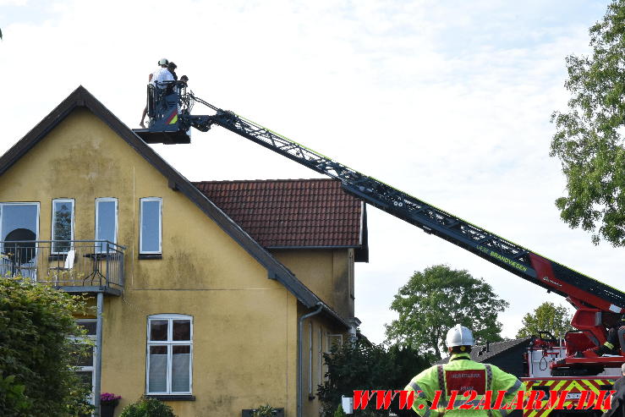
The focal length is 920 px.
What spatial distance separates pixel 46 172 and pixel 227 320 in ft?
17.7

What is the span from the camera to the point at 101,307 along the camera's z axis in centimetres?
1902

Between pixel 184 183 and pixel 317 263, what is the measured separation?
22.3 feet

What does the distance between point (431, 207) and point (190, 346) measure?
6.08m

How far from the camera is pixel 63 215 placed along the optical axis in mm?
20812

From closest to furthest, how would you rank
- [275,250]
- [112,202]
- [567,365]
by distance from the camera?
[567,365], [112,202], [275,250]

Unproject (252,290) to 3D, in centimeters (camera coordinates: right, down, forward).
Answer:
(-129, 177, 1992)

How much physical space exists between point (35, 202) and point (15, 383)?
1293 cm

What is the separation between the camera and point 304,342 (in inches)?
809

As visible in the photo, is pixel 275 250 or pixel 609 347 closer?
pixel 609 347

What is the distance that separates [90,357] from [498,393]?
1440 centimetres

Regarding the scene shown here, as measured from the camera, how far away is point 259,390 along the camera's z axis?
1947 cm

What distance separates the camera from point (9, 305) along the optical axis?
893cm

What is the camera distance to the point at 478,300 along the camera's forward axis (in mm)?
73500

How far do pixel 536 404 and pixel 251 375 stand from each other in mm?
6440

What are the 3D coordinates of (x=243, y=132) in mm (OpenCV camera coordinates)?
(-1685, -1872, 22750)

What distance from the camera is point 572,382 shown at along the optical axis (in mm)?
15797

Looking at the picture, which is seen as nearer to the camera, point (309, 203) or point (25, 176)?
point (25, 176)

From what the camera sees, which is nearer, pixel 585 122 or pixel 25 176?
pixel 25 176

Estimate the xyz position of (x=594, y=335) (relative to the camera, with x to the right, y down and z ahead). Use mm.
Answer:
(5555, 2495, 18188)

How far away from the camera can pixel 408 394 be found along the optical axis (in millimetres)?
7070

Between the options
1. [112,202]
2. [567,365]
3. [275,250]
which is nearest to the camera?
[567,365]

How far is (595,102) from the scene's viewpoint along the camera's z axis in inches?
1079
